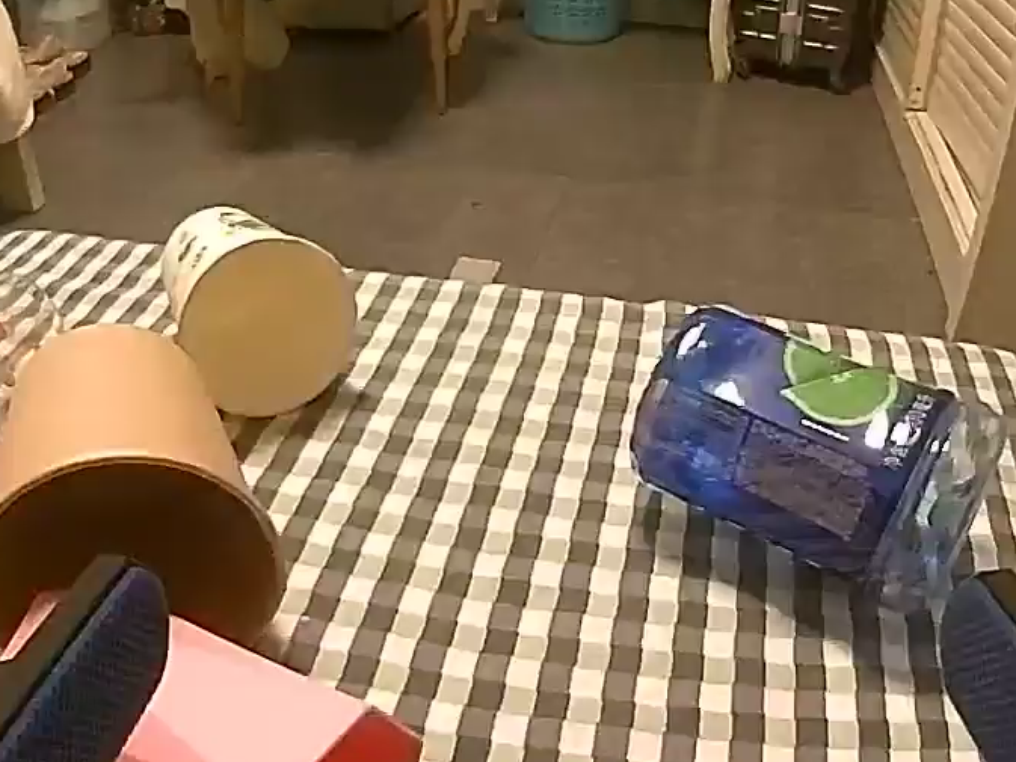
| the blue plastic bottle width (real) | 61 millimeters. |
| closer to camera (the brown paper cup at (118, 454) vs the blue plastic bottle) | The brown paper cup. |
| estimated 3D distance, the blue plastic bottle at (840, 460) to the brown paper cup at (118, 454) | 196 millimeters. |
